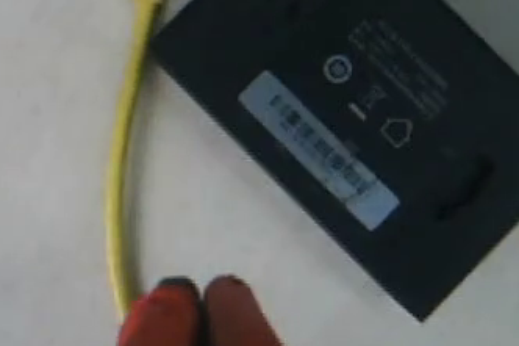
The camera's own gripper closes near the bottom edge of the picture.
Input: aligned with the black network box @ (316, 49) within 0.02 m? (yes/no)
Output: No
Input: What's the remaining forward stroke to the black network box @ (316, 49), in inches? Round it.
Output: 2
